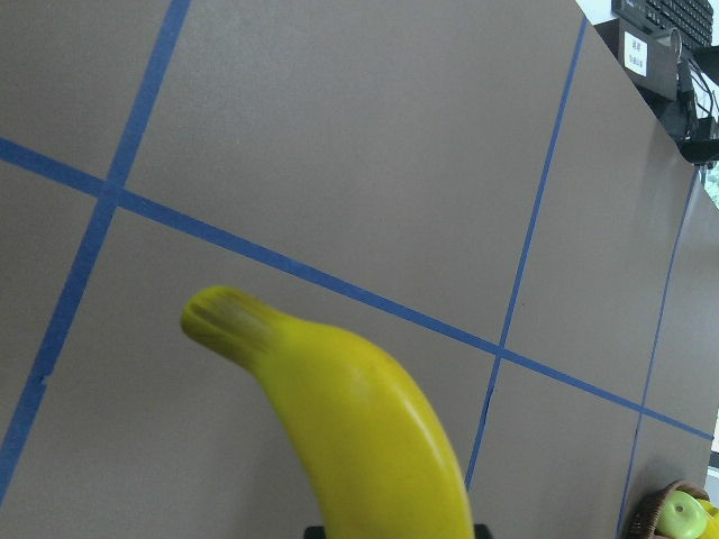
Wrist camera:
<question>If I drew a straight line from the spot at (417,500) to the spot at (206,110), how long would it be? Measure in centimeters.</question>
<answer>about 24.4 cm</answer>
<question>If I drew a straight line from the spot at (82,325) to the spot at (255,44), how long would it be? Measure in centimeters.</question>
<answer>about 18.6 cm</answer>
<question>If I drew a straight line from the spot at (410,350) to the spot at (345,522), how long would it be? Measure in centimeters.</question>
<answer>about 28.4 cm</answer>
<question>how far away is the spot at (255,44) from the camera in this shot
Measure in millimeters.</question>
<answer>about 310 mm</answer>
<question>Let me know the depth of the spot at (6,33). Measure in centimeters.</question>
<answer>about 23.4 cm</answer>
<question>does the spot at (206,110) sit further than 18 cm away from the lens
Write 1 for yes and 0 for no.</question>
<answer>1</answer>
